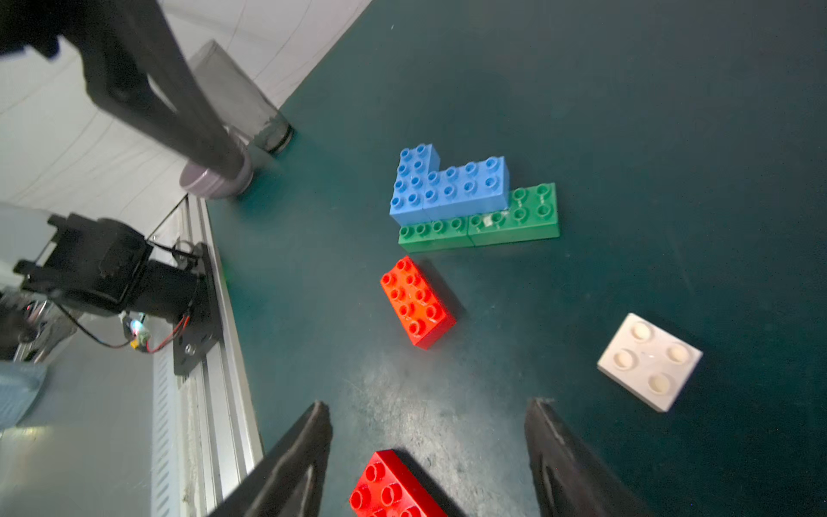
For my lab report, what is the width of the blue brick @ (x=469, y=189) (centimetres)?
3.8
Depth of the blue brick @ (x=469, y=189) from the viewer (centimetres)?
22.1
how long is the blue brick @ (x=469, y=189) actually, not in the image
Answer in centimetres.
6.7
